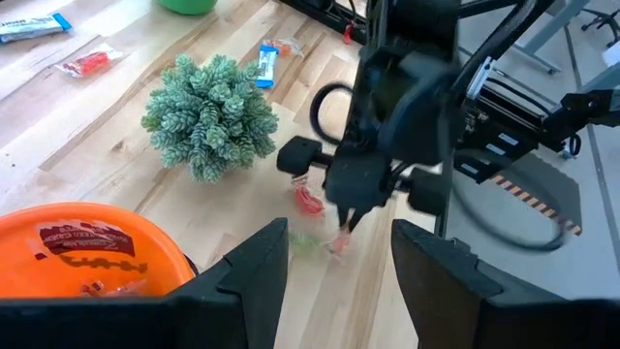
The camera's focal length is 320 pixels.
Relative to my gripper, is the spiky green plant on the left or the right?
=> left
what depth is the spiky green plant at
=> 308 mm
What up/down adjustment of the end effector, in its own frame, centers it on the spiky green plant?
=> up: 3 mm
